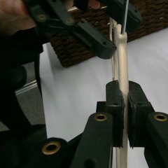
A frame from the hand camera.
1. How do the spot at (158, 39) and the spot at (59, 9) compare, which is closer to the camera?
spot at (59, 9)
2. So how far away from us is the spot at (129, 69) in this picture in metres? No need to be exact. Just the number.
0.32
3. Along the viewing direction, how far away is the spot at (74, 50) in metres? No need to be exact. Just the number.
0.36
